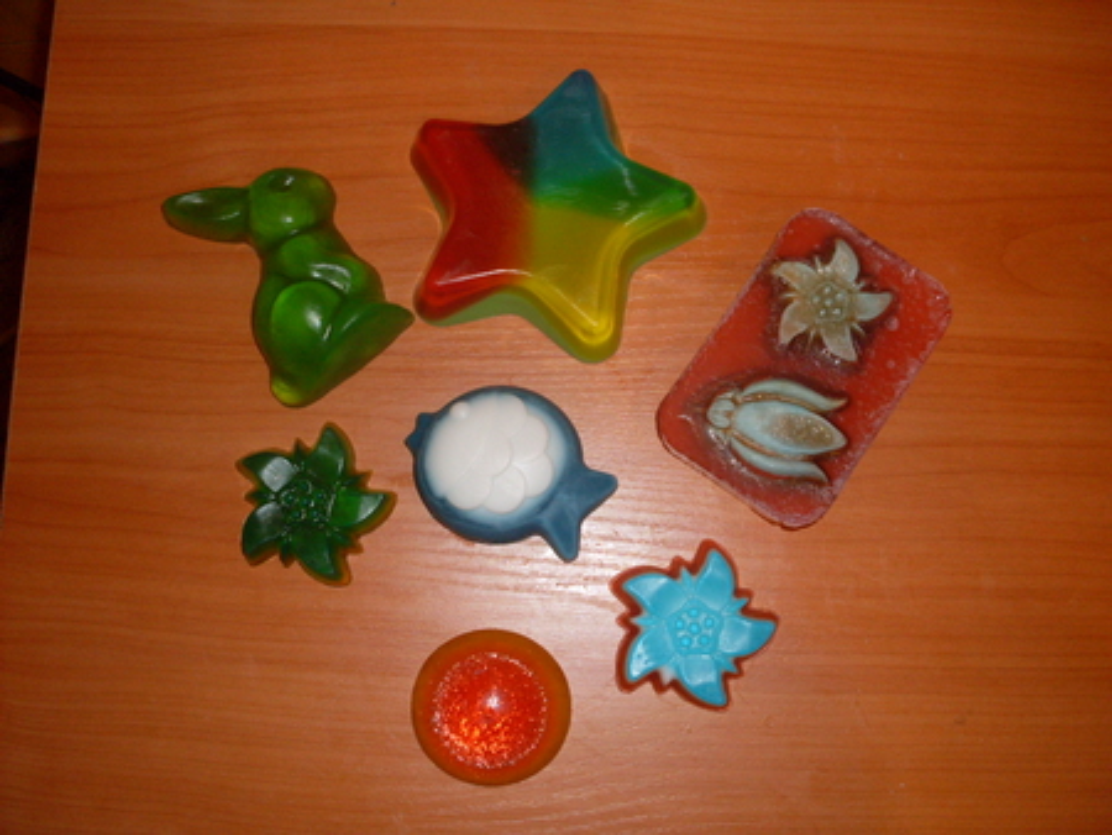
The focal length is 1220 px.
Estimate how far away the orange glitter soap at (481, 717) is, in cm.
38.5
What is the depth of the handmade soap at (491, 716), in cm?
38.5
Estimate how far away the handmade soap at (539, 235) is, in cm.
40.6
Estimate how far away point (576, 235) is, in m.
0.39
